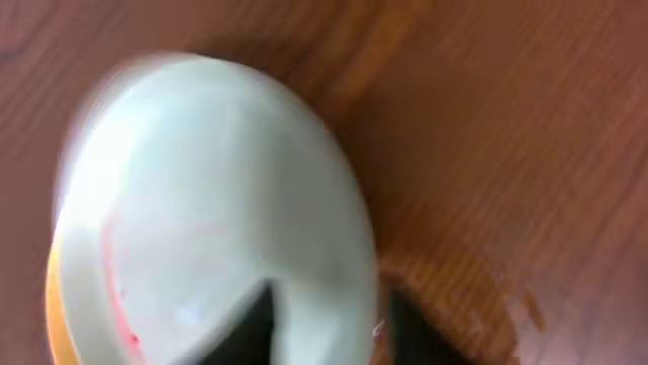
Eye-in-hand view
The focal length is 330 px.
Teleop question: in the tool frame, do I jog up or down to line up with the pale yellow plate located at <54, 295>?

Down

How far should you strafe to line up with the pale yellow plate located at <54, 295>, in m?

0.149 metres to the left

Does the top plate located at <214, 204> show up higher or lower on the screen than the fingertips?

Higher

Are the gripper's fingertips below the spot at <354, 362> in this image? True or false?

False

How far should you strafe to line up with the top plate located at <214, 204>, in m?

0.056 metres to the left

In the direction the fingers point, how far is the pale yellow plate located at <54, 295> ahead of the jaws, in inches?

2.6 inches

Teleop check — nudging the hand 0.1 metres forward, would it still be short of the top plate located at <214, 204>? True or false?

False

